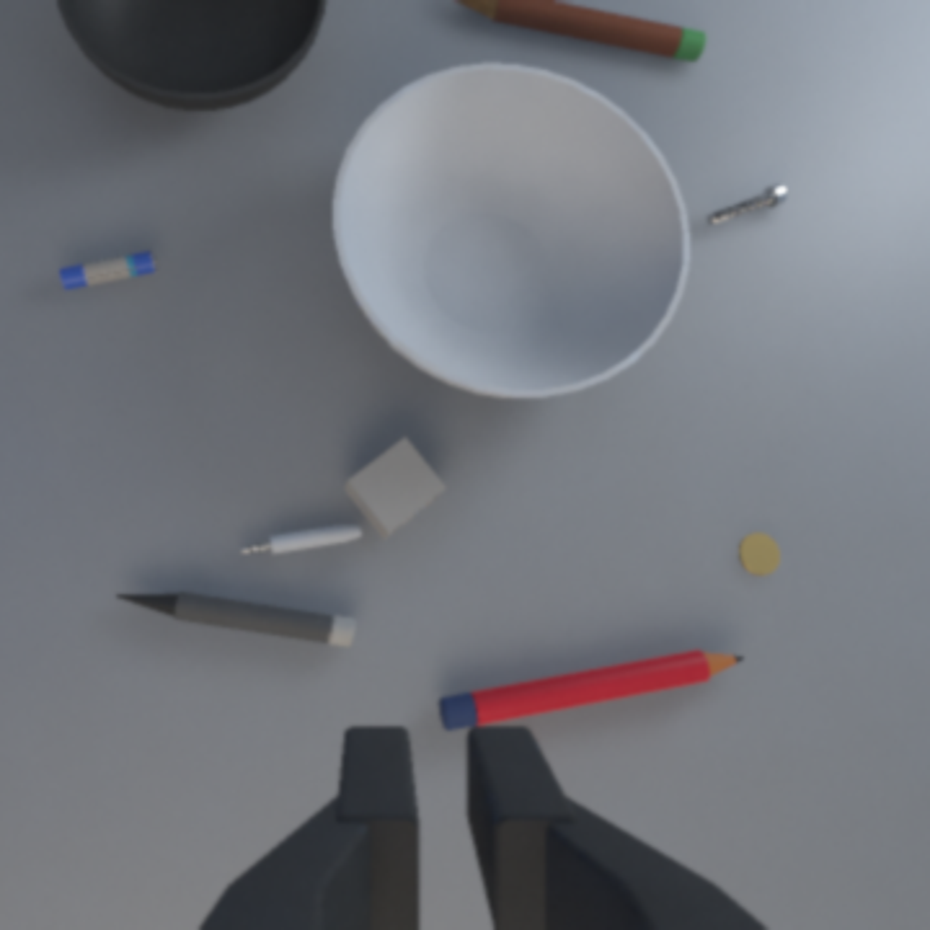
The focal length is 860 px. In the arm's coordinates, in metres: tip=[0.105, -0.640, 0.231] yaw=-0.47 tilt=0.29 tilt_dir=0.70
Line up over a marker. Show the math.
Marker: at (249, 616)
Spot straight below the gripper: (331, 706)
Gap right in the picture ≈ -0.037 m
Gap up in the picture ≈ 0.040 m
Picture right, in the arm's axes = (cos(yaw), sin(yaw)) = (cos(-0.47), sin(-0.47)) = (0.892, -0.453)
Picture up, in the arm's axes = (-sin(yaw), cos(yaw)) = (0.453, 0.892)
Move = gap right × picture right + gap up × picture up = -0.037 × (0.892, -0.453) + 0.040 × (0.453, 0.892) = (-0.015, 0.052) m
New position = tip + move = (0.105, -0.640) + (-0.015, 0.052) = (0.090, -0.588) m
Length of the move = √((-0.015)² + 0.052²) = 0.054 m
Lined up already (within 0.02 m)? 0.054 ≥ 0.02, so no
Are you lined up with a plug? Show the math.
Plug: at (306, 538)
Spot straight below the gripper: (331, 706)
Gap right in the picture ≈ -0.013 m
Gap up in the picture ≈ 0.076 m
Picture right, in the arm's axes = (cos(yaw), sin(yaw)) = (cos(-0.47), sin(-0.47)) = (0.892, -0.453)
Picture up, in the arm's axes = (-sin(yaw), cos(yaw)) = (0.453, 0.892)
Move = gap right × picture right + gap up × picture up = -0.013 × (0.892, -0.453) + 0.076 × (0.453, 0.892) = (0.023, 0.074) m
New position = tip + move = (0.105, -0.640) + (0.023, 0.074) = (0.128, -0.566) m
Length of the move = √(0.023² + 0.074²) = 0.077 m
Lined up (within 0.02 m)? 0.077 ≥ 0.02, so no
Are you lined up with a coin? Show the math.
Coin: at (758, 554)
Spot straight below the gripper: (331, 706)
Gap right in the picture ≈ 0.210 m
Gap up in the picture ≈ 0.072 m
Picture right, in the arm's axes = (cos(yaw), sin(yaw)) = (cos(-0.47), sin(-0.47)) = (0.892, -0.453)
Picture up, in the arm's axes = (-sin(yaw), cos(yaw)) = (0.453, 0.892)
Move = gap right × picture right + gap up × picture up = 0.210 × (0.892, -0.453) + 0.072 × (0.453, 0.892) = (0.220, -0.031) m
New position = tip + move = (0.105, -0.640) + (0.220, -0.031) = (0.325, -0.671) m
Length of the move = √(0.220² + (-0.031)²) = 0.222 m
Lined up (within 0.02 m)? 0.222 ≥ 0.02, so no
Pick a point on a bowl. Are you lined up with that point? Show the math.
Bowl: at (510, 231)
Spot straight below the gripper: (331, 706)
Gap right in the picture ≈ 0.091 m
Gap up in the picture ≈ 0.239 m
Picture right, in the arm's axes = (cos(yaw), sin(yaw)) = (cos(-0.47), sin(-0.47)) = (0.892, -0.453)
Picture up, in the arm's axes = (-sin(yaw), cos(yaw)) = (0.453, 0.892)
Move = gap right × picture right + gap up × picture up = 0.091 × (0.892, -0.453) + 0.239 × (0.453, 0.892) = (0.189, 0.172) m
New position = tip + move = (0.105, -0.640) + (0.189, 0.172) = (0.294, -0.468) m
Length of the move = √(0.189² + 0.172²) = 0.256 m
Lined up (within 0.02 m)? 0.256 ≥ 0.02, so no
